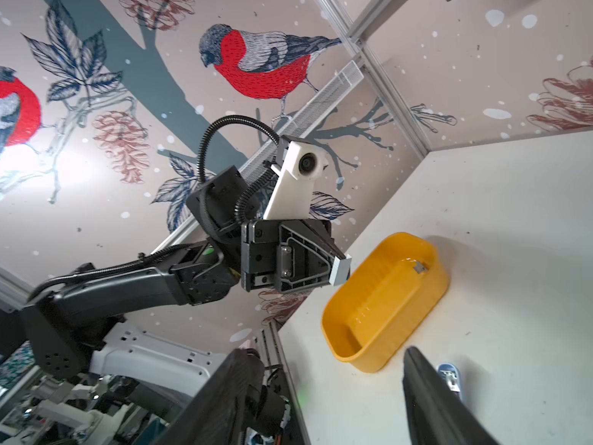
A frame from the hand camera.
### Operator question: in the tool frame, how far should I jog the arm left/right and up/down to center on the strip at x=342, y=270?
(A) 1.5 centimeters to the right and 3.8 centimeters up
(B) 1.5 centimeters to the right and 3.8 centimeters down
B

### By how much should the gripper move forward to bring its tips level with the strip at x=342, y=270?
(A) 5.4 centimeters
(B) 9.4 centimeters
B

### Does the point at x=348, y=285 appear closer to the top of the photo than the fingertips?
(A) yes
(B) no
A

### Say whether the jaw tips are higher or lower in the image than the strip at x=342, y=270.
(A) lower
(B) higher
A

